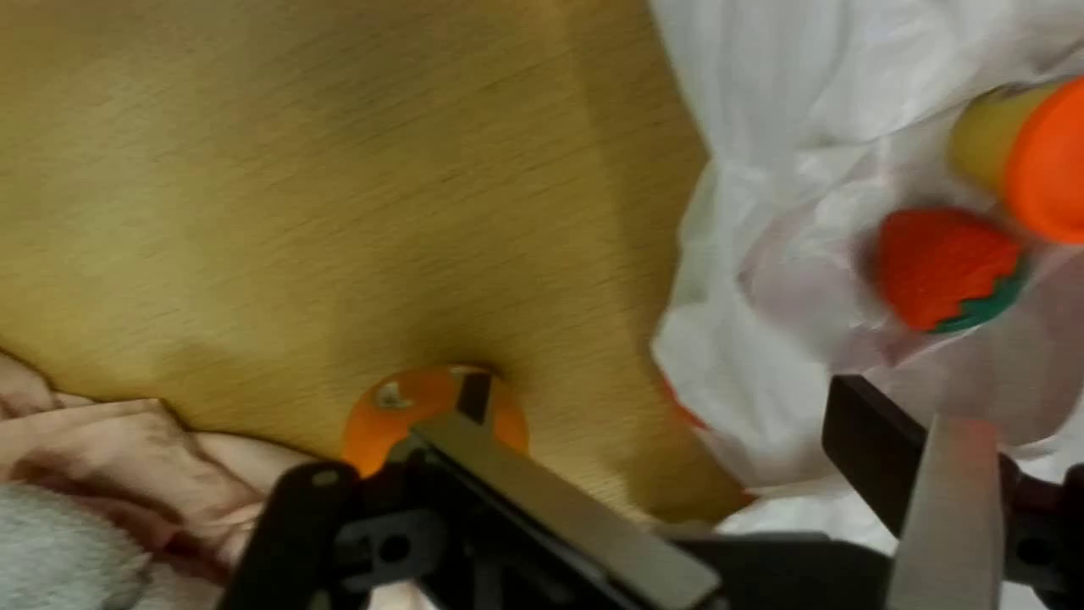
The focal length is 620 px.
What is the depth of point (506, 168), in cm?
25.4
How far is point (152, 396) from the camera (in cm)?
31.4
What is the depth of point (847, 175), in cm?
24.4
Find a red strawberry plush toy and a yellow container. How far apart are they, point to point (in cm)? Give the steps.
Red strawberry plush toy: at (940, 267), depth: about 22.6 cm
Yellow container: at (987, 143), depth: about 20.9 cm
Difference in the image plane: about 4.1 cm
Depth difference = 22.6 - 20.9 = 1.7 cm
Total distance = sqrt(difference in the image plane^2 + depth difference^2) = sqrt(4.1^2 + 1.7^2) = 4.4 cm
